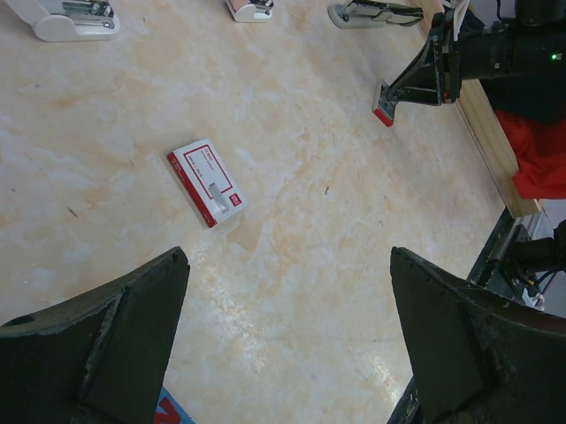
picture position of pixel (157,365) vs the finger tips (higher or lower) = lower
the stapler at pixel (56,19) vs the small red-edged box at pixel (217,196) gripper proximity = small red-edged box
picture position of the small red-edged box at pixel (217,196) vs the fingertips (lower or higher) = higher
